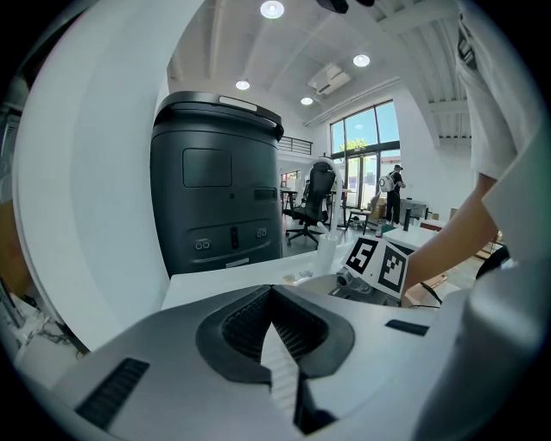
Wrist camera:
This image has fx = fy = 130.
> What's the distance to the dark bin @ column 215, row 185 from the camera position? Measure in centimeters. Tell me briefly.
38.1 centimeters from the camera.
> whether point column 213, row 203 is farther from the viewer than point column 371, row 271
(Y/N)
Y
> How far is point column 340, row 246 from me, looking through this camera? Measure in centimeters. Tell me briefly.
Maybe 52.1 centimeters.
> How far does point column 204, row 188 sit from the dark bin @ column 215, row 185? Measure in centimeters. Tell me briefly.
Roughly 3.7 centimeters in a straight line.
